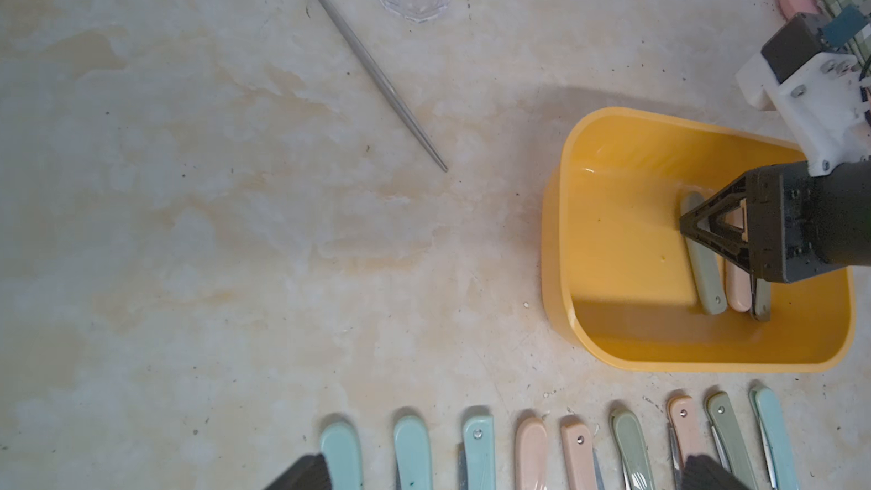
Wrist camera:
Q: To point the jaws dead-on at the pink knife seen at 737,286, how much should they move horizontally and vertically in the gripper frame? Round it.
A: Right: 21 cm, down: 8 cm
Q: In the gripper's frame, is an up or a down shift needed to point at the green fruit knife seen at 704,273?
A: Down
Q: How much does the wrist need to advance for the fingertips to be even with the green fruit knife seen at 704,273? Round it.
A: 21 cm
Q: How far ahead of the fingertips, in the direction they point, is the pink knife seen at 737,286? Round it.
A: 21 cm
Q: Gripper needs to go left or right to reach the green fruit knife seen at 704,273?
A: Right
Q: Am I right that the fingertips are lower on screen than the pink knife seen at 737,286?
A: Yes
